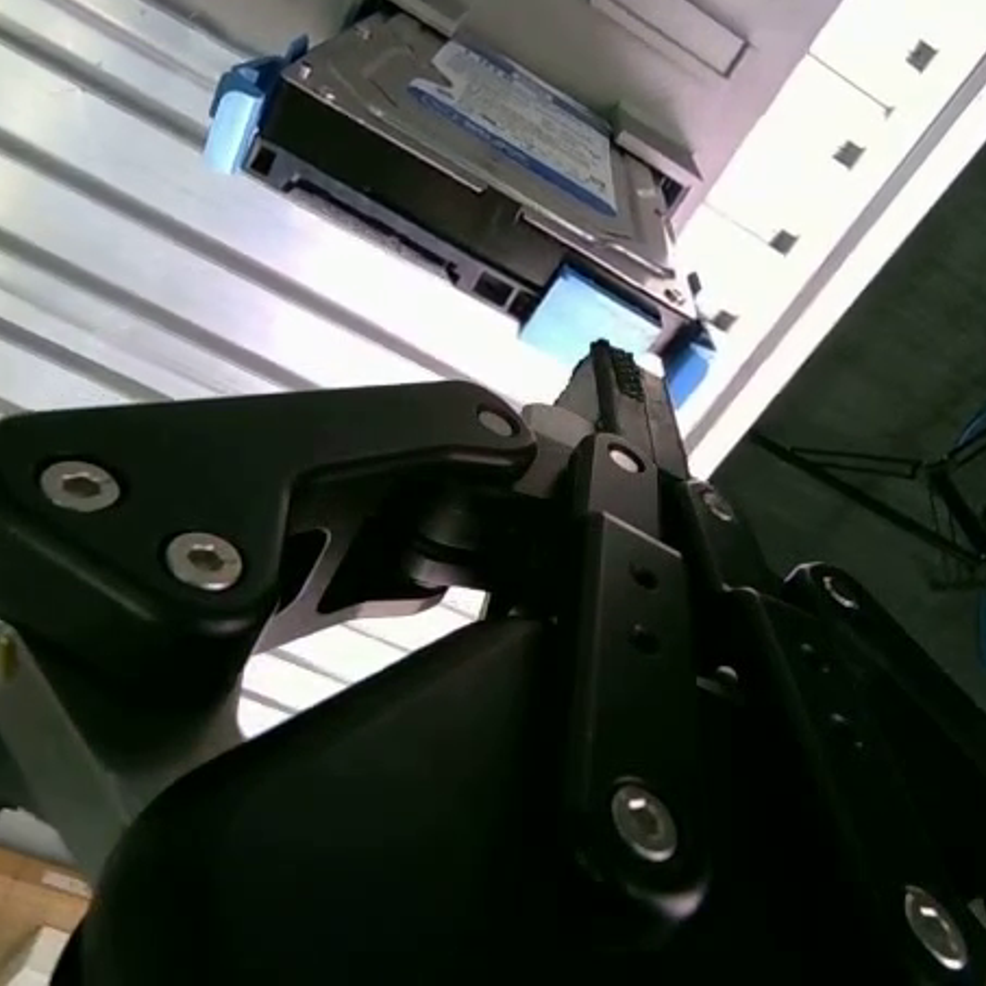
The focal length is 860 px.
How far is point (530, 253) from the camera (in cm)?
18.6
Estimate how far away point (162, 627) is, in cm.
6.9
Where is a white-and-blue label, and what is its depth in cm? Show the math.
Position in the image: (516, 114)
Edge pixels: (434, 64), (612, 173)
Span in pixels = √((612 − 434)² + (173 − 64)²) = 209 px
Actual span ≈ 5.7 cm
Depth = focal length × actual span ÷ span in pixels = 860 × 5.7 ÷ 209 = 23.5 cm
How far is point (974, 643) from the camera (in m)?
1.574
